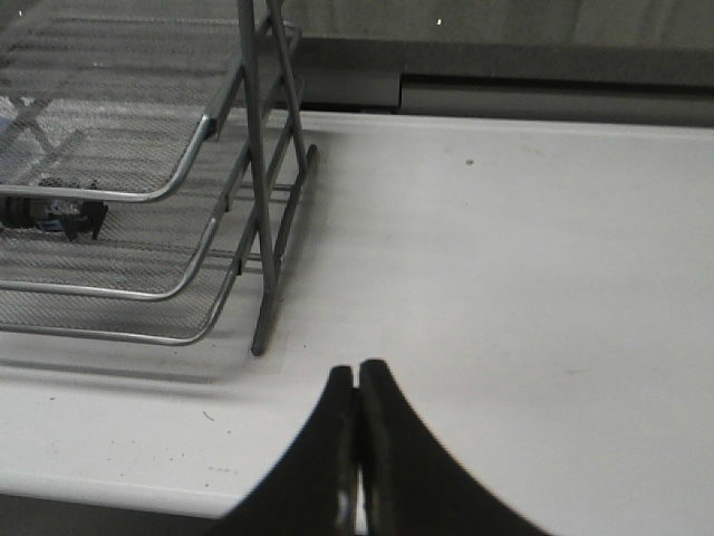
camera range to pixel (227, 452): 37.7 cm.
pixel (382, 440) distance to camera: 8.2 cm.
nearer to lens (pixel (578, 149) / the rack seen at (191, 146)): The rack seen at (191, 146).
